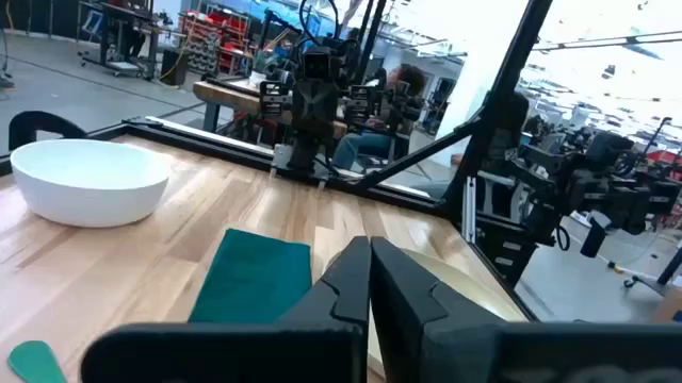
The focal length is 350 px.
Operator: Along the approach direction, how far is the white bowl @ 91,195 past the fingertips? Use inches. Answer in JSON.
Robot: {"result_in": 9.6}
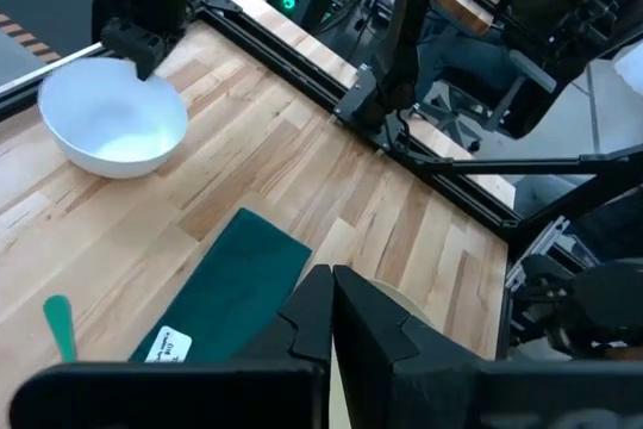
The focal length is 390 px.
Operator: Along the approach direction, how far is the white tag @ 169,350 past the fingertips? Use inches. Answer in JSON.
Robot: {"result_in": 8.8}
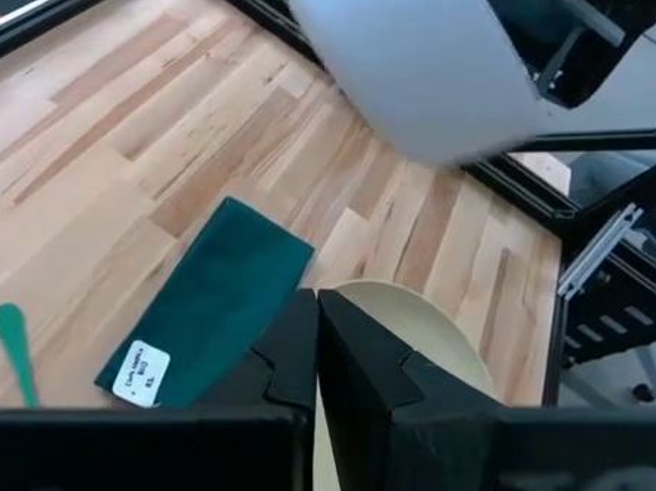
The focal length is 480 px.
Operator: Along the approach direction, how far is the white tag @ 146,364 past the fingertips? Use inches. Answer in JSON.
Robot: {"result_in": 9.5}
